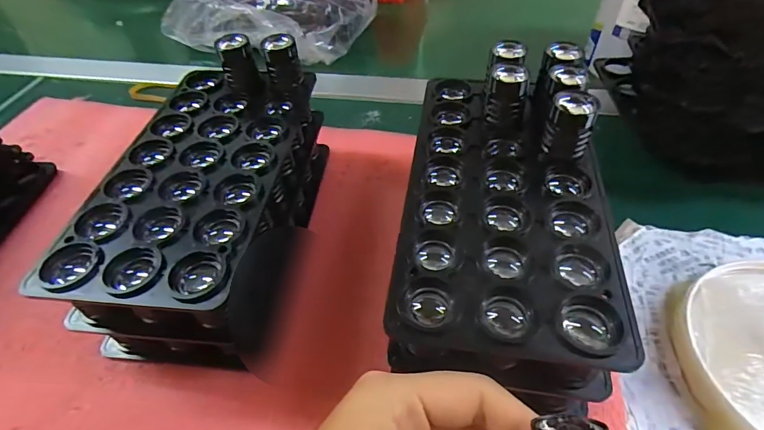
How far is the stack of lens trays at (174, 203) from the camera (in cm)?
26.3
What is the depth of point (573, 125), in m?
0.208
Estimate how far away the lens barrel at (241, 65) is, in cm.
28.3
